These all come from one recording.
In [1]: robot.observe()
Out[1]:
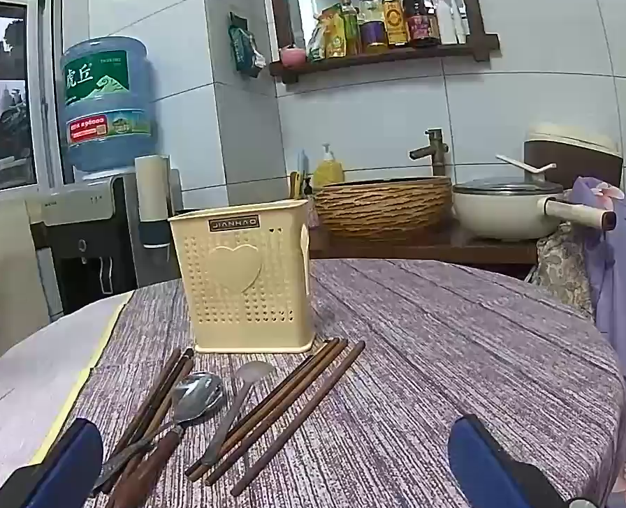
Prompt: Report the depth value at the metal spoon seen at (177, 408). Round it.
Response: 33 centimeters.

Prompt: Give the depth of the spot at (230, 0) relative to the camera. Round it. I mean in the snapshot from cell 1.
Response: 119 centimeters.

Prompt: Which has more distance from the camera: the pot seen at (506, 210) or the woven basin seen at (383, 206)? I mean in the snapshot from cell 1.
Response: The woven basin.

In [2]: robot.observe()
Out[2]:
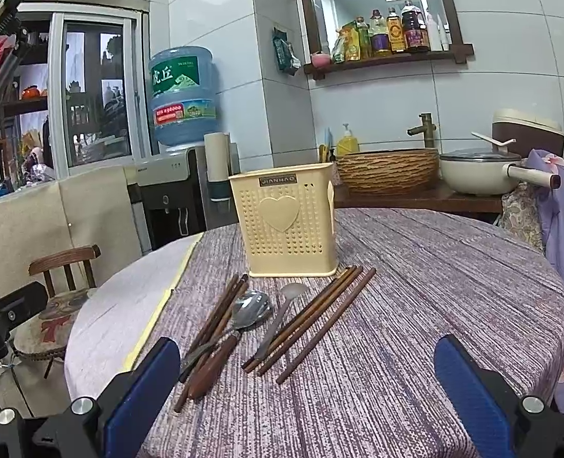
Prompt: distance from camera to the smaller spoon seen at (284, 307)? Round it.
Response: 36 centimeters.

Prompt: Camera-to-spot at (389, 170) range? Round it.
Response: 95 centimeters.

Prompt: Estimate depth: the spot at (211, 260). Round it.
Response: 58 centimeters.

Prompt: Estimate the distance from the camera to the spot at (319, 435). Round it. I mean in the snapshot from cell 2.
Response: 18 centimeters.

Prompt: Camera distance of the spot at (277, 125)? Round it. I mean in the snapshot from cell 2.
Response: 120 centimeters.

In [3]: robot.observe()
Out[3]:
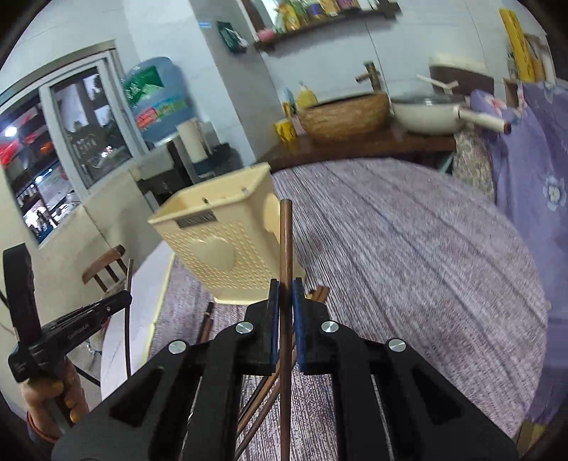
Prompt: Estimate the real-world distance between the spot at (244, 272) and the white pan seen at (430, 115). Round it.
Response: 65 centimeters.

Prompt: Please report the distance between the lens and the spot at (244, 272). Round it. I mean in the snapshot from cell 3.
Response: 24 centimeters.

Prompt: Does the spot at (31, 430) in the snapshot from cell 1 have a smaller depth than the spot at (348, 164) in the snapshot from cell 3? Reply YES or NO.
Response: YES.

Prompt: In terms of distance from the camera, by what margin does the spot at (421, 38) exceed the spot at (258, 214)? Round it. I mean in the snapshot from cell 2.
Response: 56 centimeters.

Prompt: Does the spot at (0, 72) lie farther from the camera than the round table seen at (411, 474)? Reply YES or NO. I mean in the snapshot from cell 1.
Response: YES.

